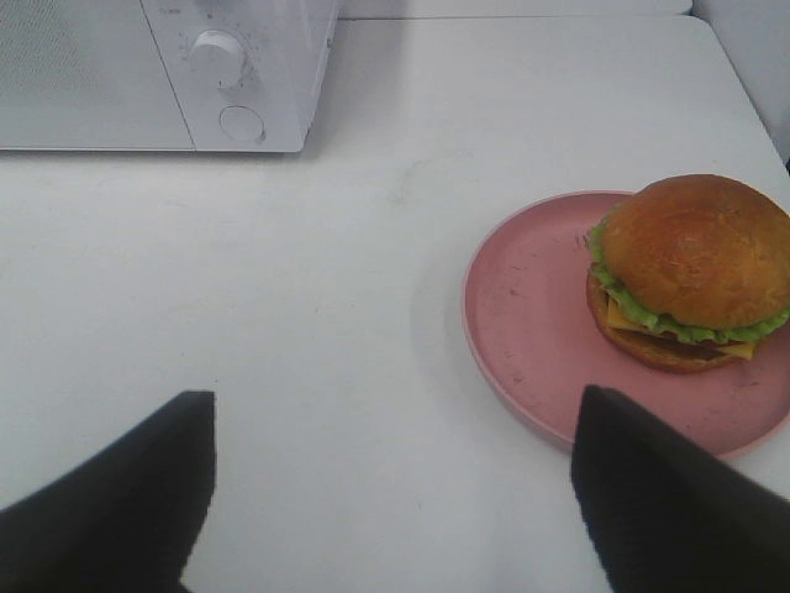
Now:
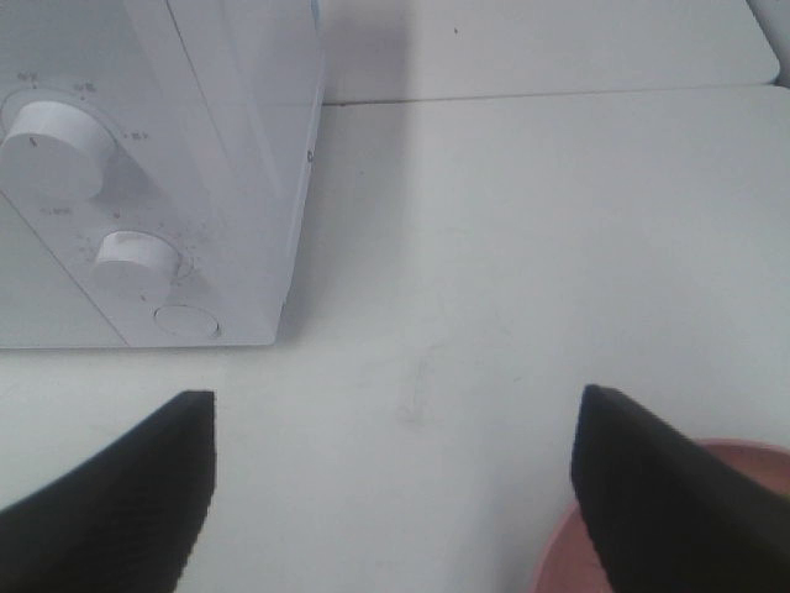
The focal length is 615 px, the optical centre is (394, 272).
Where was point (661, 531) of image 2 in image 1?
on the gripper
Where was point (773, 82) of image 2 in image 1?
[687, 13]
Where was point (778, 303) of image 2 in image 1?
[667, 142]
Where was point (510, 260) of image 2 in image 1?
[477, 116]
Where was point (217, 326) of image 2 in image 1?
[263, 131]
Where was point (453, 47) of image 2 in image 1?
out of view
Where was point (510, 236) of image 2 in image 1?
[478, 102]
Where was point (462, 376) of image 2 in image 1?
[436, 180]
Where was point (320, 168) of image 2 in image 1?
[336, 59]
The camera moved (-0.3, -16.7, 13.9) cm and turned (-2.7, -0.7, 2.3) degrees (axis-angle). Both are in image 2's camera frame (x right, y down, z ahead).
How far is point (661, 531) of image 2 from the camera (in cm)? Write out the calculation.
Same point in image 1: it moves with the camera, so can't triangulate
Depth ~ 8.9 cm
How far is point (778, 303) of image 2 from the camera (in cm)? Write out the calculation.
Same point in image 1: (667, 142)
Lens distortion: small
Without the rotation = (667, 142) rotated by (2.7, 0.7, -2.3) degrees = (673, 99)
Parallax in y = 99 - 303 = -204 px
Pixels from centre = 99 - 272 = -173 px
Depth = (focal length * move down - pixels from centre * move ahead) / parallax = (615 * (-16.7) - (-173) * 13.9) / (-204) = (-10270.5 - (-2404.7)) / (-204) = -7865.8 / (-204) = 38.6 cm
